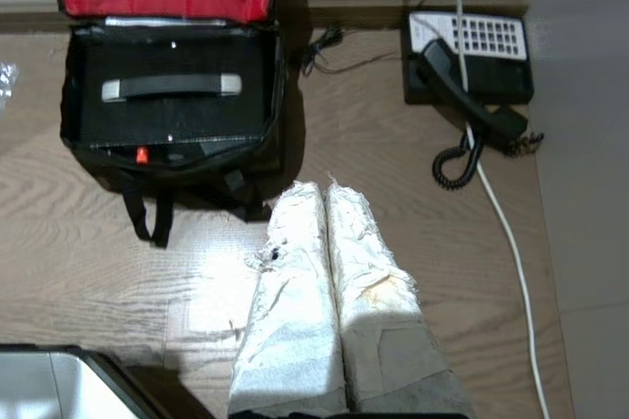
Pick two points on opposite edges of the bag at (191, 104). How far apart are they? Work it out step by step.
Actual span ≈ 31.1 cm
Endpoints: (61, 111), (282, 100)
Apparent span = sqrt((282 - 61)^2 + (111 - 100)^2) = 221 px
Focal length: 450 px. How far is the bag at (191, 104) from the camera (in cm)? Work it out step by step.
Depth = focal length * actual span / apparent span = 450 * 31.1 / 221 = 63.3 cm
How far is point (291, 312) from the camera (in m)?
0.074
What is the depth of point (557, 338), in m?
0.691
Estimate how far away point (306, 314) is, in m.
0.073
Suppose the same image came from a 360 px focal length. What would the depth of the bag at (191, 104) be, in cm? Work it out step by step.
Depth = focal length * actual span / apparent span = 360 * 31.1 / 221 = 50.7 cm
